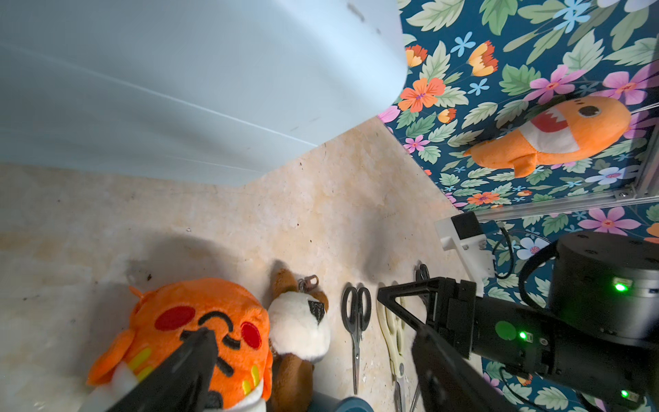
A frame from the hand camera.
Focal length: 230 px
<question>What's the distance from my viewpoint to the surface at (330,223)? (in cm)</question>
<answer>The distance between the lens and the surface at (330,223) is 30 centimeters.</answer>
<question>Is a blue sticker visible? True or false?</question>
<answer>false</answer>
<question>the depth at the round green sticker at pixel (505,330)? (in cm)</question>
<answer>The scene depth at the round green sticker at pixel (505,330) is 19 centimeters.</answer>
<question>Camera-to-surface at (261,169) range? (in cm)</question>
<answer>The distance from the camera to the surface at (261,169) is 16 centimeters.</answer>
